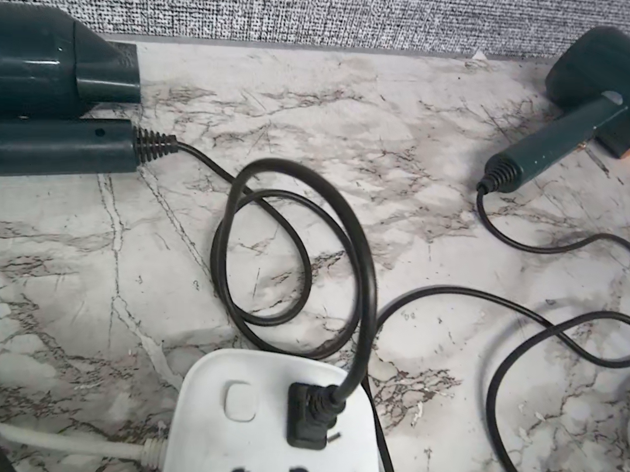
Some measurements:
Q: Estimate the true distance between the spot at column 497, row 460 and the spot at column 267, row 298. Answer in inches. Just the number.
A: 6.1
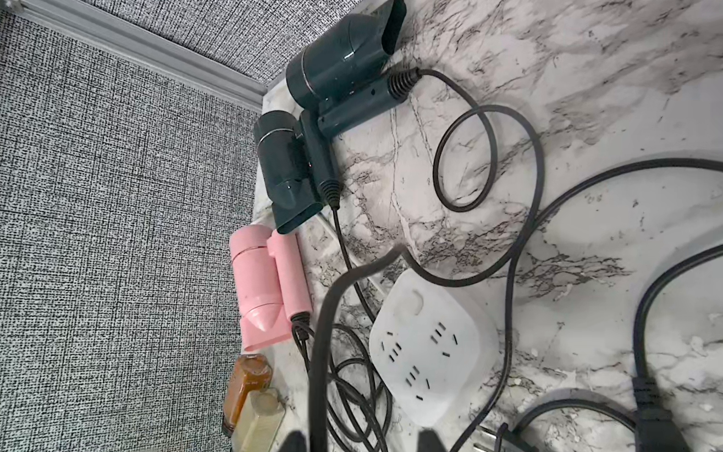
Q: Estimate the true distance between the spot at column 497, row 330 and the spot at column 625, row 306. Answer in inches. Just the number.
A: 3.4
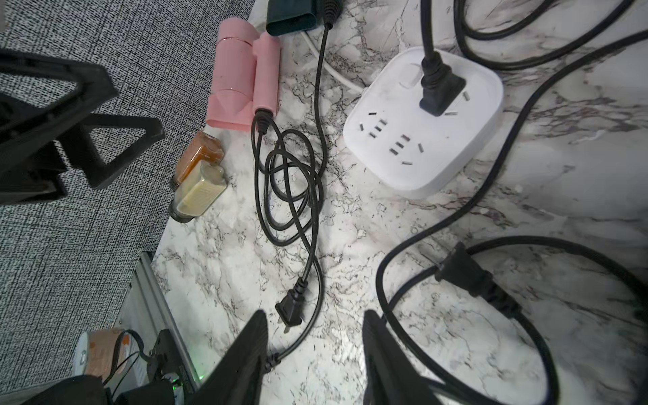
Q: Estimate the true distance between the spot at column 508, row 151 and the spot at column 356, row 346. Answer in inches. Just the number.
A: 7.1
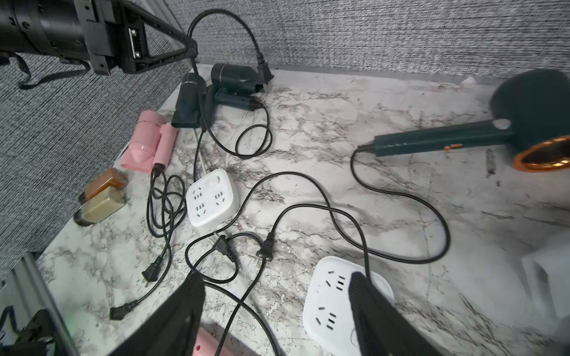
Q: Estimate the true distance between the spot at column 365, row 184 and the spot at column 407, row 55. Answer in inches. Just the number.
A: 10.7
